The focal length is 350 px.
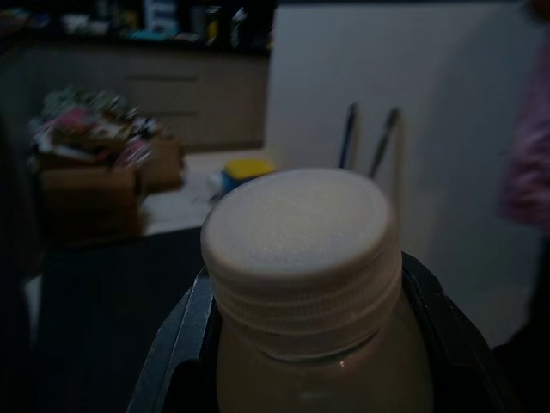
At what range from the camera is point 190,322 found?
0.071 metres

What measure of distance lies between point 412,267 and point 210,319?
0.047 m

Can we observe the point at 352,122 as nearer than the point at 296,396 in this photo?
No

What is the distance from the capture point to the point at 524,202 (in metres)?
0.544

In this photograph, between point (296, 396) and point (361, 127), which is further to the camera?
point (361, 127)

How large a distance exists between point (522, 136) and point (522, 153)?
0.027m

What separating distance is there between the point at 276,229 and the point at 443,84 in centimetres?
99.4

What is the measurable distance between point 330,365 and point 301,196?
0.033 metres

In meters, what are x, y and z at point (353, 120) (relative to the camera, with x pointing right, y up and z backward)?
(0.268, 0.281, -1.196)

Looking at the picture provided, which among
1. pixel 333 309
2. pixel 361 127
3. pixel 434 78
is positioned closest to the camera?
pixel 333 309

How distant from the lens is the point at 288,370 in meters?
0.067

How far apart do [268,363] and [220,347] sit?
1.0 centimetres

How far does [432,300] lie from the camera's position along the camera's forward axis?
71mm

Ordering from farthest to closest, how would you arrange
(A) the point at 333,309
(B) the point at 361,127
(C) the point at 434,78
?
(B) the point at 361,127 > (C) the point at 434,78 > (A) the point at 333,309

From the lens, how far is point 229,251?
63mm

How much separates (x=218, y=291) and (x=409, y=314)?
0.038 metres

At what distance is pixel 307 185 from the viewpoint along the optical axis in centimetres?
7.9

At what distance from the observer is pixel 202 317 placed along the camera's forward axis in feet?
0.231

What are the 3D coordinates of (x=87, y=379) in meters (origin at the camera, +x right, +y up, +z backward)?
(-0.511, -0.481, -0.948)

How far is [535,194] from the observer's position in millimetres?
519

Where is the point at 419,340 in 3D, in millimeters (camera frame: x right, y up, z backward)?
(28, -27, -67)

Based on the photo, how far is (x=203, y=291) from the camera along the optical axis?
76 millimetres
